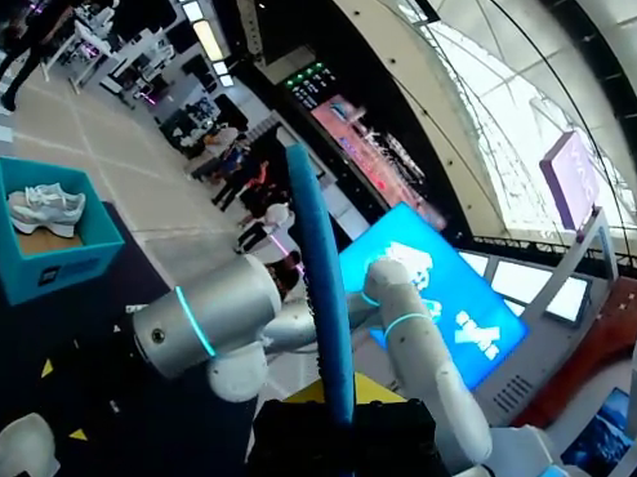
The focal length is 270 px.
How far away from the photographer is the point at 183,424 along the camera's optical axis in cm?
48.8

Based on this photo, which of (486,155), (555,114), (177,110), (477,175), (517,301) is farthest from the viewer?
(177,110)

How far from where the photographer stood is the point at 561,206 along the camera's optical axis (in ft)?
4.62

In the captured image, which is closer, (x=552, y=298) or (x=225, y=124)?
(x=552, y=298)

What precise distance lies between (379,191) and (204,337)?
634.2 centimetres

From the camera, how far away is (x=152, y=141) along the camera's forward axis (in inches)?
185.37

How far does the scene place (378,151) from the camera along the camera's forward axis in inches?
246.01

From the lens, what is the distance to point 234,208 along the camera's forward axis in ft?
20.80

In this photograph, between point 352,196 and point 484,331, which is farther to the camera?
point 352,196

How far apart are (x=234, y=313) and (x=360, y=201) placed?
6.55 meters

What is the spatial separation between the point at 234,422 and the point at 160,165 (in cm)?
490.0

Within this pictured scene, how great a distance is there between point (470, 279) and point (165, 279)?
2.54 m

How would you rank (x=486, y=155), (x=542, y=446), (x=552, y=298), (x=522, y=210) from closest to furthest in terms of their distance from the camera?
(x=542, y=446)
(x=552, y=298)
(x=522, y=210)
(x=486, y=155)

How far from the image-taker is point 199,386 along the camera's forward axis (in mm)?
658

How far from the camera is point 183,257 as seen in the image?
302.6 centimetres

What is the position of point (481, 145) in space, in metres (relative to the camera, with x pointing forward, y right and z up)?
(4.675, 3.272, 2.040)

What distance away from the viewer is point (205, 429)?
1.748 ft

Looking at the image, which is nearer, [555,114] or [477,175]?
[555,114]

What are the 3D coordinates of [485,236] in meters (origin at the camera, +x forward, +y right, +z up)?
(5.580, 3.907, 0.136)

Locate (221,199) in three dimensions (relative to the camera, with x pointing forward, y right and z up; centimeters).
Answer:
(607.0, -227.7, 94.9)

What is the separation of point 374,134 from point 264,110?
290.3 cm

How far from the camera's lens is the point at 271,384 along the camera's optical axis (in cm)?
244.7

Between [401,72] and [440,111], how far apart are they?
1.21 m
